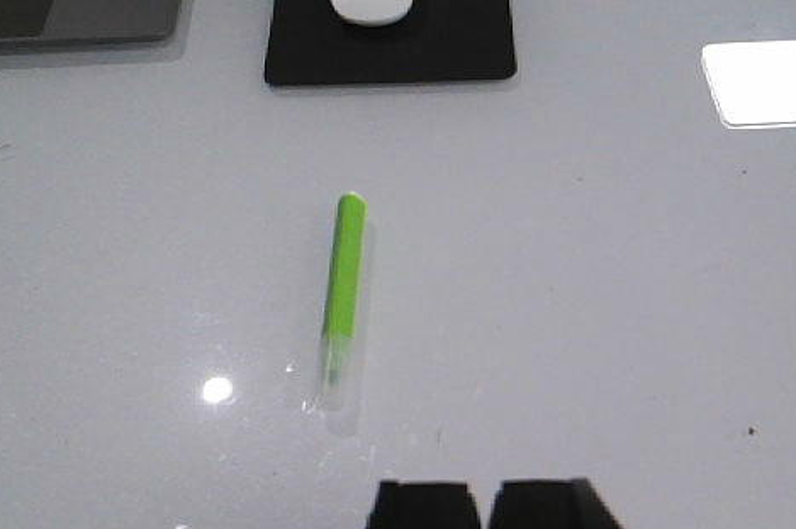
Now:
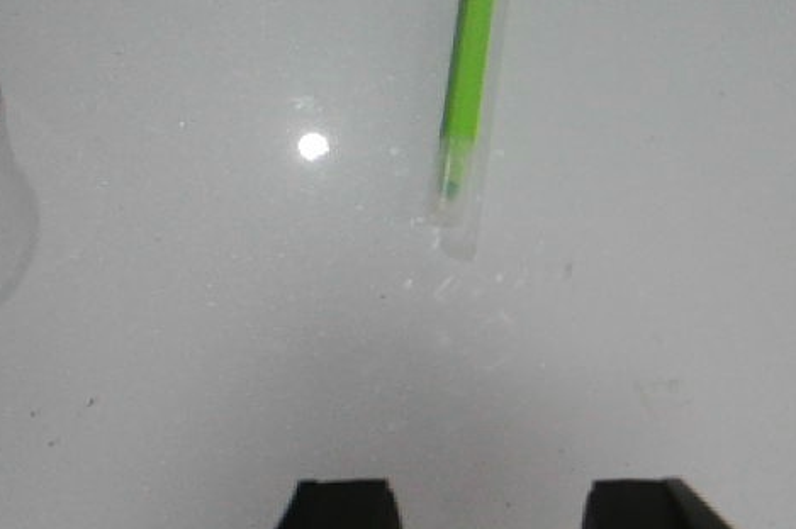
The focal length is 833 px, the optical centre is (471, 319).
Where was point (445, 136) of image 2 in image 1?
[326, 334]
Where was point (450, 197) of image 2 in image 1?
[332, 383]
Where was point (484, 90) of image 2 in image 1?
[358, 298]
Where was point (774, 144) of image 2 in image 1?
[597, 324]
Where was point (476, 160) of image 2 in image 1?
[353, 353]
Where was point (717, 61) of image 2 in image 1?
[545, 265]
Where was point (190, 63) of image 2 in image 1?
[103, 294]
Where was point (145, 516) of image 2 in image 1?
out of view
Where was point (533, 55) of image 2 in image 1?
[398, 268]
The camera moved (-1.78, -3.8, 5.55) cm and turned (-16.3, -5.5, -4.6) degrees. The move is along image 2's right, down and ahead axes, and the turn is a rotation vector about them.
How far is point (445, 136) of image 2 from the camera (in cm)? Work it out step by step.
Match in image 1: (326, 334)
Lens distortion: small
With the camera's turn undone = (326, 334) rotated by (16.3, 5.5, 4.6) degrees = (413, 84)
Shift in y = 84 - 136 = -52 px
Pixels from centre = 84 - 319 = -235 px
Depth = (focal length * move down - pixels from centre * move ahead) / shift = (833 * (-3.8) - (-235) * 5.55) / (-52) = (-3165.4 - (-1304.25)) / (-52) = -1861.15 / (-52) = 35.8 cm
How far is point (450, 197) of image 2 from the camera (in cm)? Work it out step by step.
Match in image 1: (332, 383)
Lens distortion: small
With the camera's turn undone = (332, 383) rotated by (16.3, 5.5, 4.6) degrees = (417, 136)
Shift in y = 136 - 197 = -61 px
Pixels from centre = 136 - 319 = -183 px
Depth = (focal length * move down - pixels from centre * move ahead) / shift = (833 * (-3.8) - (-183) * 5.55) / (-61) = (-3165.4 - (-1015.65)) / (-61) = -2149.75 / (-61) = 35.2 cm
